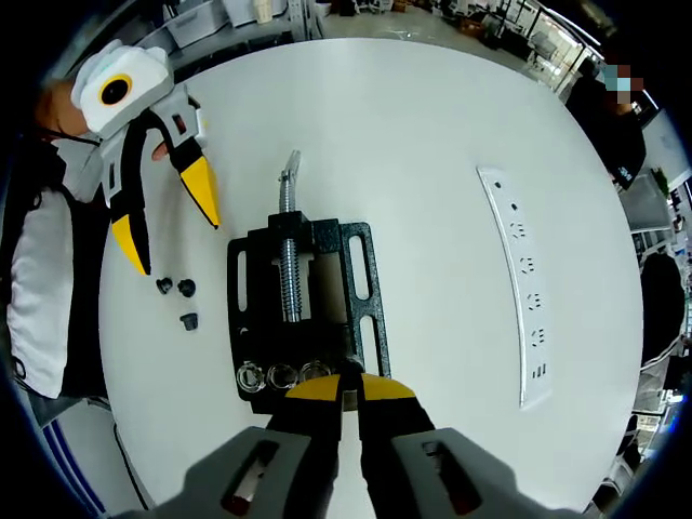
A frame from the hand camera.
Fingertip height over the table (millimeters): 61
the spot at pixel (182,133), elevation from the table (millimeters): 110
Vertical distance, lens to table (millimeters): 198
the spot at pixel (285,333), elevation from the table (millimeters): 46
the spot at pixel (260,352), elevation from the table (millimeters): 47
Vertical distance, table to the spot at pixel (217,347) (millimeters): 0
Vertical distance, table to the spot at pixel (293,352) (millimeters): 47
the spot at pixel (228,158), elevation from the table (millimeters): 0
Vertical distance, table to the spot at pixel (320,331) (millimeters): 44
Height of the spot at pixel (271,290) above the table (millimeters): 23
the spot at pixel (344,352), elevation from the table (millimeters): 45
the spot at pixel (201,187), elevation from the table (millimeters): 92
